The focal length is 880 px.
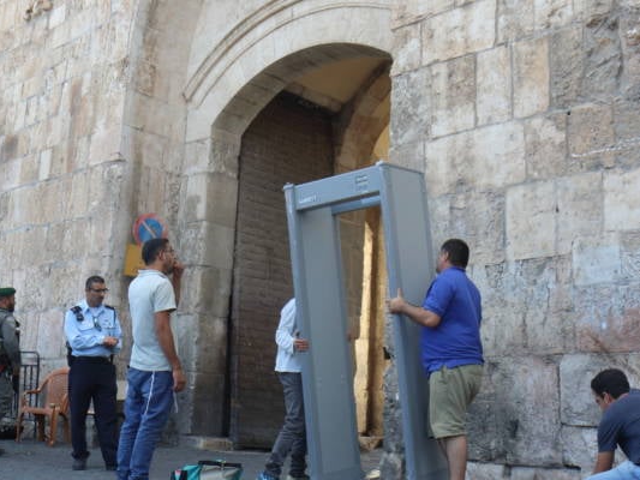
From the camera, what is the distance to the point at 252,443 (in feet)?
29.1

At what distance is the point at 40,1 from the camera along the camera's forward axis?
10545 mm

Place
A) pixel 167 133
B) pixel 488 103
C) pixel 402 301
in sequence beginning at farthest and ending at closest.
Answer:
1. pixel 167 133
2. pixel 488 103
3. pixel 402 301

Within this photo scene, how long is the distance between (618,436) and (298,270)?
213cm

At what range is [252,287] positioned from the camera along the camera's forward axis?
921 cm

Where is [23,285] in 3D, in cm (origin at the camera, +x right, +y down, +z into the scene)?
(-326, 50, 975)

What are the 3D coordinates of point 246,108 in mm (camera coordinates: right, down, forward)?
(-752, -1352, 9071)

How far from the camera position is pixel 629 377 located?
16.4 ft

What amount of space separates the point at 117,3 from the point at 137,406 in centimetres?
571

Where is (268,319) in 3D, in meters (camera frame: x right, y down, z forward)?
(-0.55, 0.84, 9.33)

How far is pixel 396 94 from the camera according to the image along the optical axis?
21.4 feet

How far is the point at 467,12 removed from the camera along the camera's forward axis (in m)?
6.20

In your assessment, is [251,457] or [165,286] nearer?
[165,286]

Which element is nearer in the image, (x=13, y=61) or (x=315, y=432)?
(x=315, y=432)

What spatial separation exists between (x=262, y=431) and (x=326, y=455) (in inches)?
157

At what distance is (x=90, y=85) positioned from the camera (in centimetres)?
952

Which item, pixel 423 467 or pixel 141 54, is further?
pixel 141 54

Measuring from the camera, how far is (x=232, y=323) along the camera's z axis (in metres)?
8.92

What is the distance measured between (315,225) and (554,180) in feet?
5.05

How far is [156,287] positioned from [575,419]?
258cm

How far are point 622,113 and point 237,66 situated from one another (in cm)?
463

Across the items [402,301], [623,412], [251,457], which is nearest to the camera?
[623,412]

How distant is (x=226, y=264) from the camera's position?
8982 millimetres
